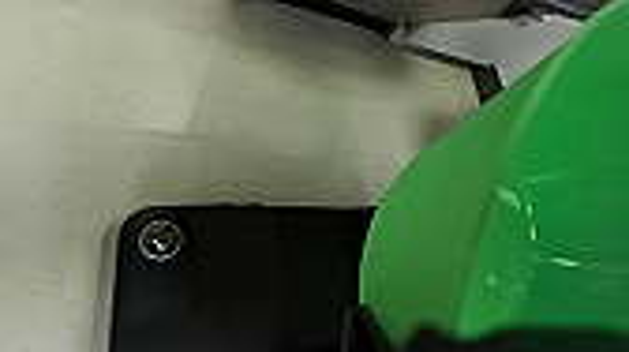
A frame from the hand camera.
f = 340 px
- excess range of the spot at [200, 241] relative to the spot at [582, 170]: 32.8cm
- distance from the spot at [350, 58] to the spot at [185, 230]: 94.3cm
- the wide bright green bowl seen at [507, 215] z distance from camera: 18.6cm
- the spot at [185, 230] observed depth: 49.4cm
